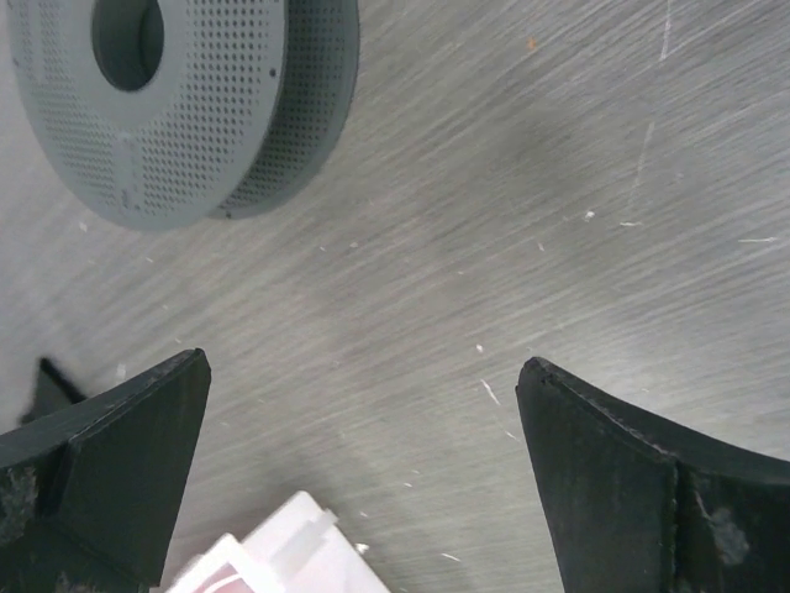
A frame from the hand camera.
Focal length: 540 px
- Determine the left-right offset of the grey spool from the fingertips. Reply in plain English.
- Close to 85mm left.
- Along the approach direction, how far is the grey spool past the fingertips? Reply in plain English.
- 160mm or so.
